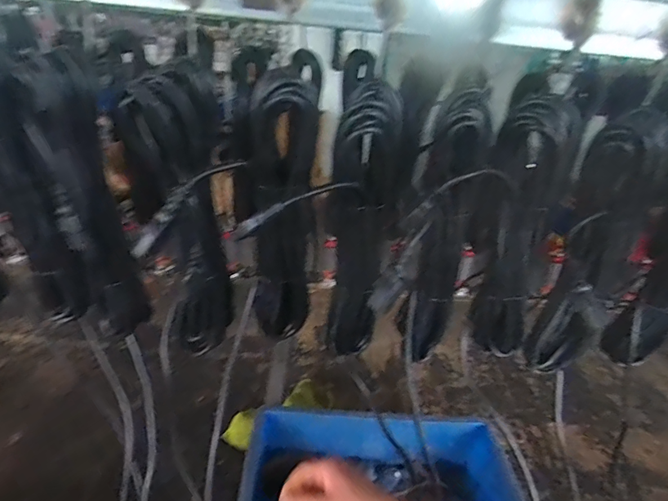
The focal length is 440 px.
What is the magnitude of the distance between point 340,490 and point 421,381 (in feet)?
2.138

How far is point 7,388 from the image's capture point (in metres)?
0.928

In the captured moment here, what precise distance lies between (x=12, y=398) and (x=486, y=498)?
3.133 ft

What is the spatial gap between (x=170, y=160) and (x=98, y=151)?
85mm

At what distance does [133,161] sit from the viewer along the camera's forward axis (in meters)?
0.463

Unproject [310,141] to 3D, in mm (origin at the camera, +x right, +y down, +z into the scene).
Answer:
(-24, -109, 435)

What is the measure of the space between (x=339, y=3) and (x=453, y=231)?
0.895 feet

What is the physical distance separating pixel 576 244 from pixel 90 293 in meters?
0.605

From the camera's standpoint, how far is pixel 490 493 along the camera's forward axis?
0.734m

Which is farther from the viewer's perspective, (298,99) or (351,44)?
(351,44)

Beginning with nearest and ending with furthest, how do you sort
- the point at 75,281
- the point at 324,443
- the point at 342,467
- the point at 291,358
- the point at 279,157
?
1. the point at 279,157
2. the point at 342,467
3. the point at 75,281
4. the point at 324,443
5. the point at 291,358

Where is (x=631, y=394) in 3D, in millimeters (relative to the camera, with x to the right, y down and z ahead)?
(736, 357, 1080)

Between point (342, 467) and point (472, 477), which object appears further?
point (472, 477)

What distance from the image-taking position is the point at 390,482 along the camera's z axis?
0.756m

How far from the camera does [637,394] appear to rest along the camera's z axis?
108.4 cm

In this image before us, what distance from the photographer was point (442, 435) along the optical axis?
0.777 m

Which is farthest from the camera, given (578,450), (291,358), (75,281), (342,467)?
(291,358)

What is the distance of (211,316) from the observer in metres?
0.577

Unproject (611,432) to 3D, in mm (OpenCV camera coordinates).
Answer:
(617, 404, 970)

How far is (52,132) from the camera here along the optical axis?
1.422 ft

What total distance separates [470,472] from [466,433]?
0.065 meters

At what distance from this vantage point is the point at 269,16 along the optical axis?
17.56 inches

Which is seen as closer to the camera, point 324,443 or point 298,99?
point 298,99
